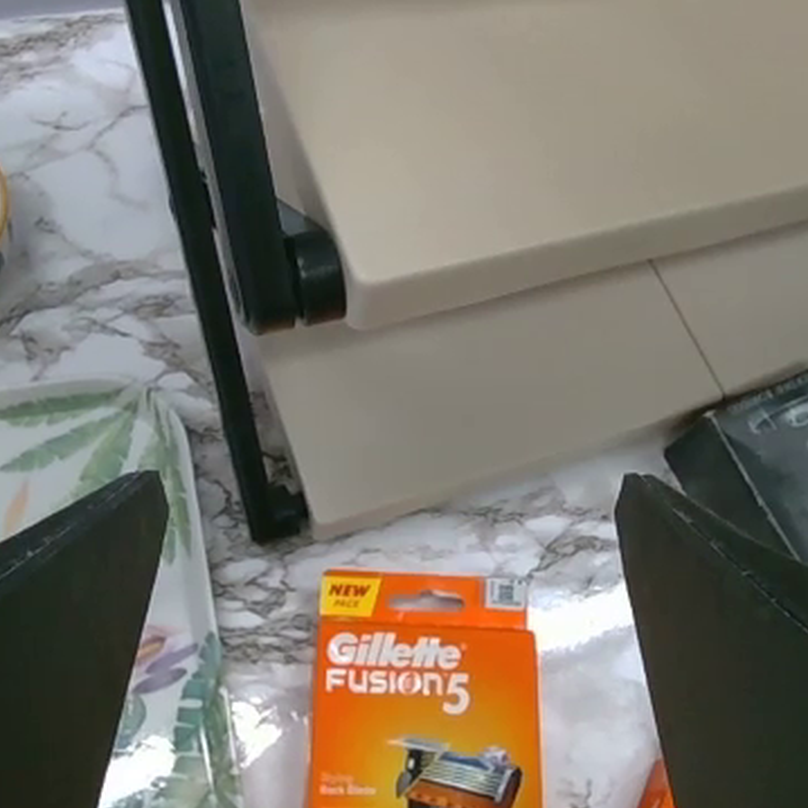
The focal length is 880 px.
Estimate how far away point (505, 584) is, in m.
0.418
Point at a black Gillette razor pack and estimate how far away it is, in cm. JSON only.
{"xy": [804, 464], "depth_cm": 43.1}
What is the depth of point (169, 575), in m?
0.403
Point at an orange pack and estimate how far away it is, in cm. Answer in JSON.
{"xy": [424, 795], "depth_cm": 36.6}
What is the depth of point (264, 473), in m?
0.404
